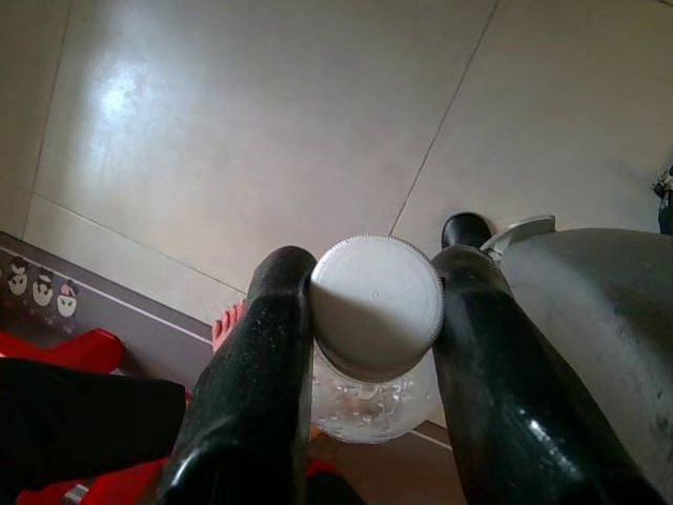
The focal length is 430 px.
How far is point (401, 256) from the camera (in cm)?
8.3
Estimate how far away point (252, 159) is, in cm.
65.5
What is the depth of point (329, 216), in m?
0.647
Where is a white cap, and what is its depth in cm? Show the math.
Location: (376, 300)
Opposite edges: (375, 236), (375, 381)
Size in the image = 381 - 236 = 145 px
Real size ~ 2.8 cm
Depth = focal length * real size / size in the image = 430 * 2.8 / 145 = 8.3 cm
